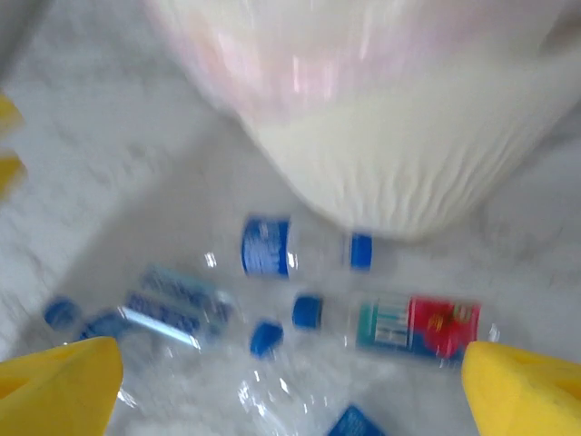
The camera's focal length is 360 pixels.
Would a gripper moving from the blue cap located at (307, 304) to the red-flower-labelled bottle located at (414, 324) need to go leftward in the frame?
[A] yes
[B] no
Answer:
[B] no
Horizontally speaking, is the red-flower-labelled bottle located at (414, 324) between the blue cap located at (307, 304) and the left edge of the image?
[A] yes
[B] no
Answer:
[B] no
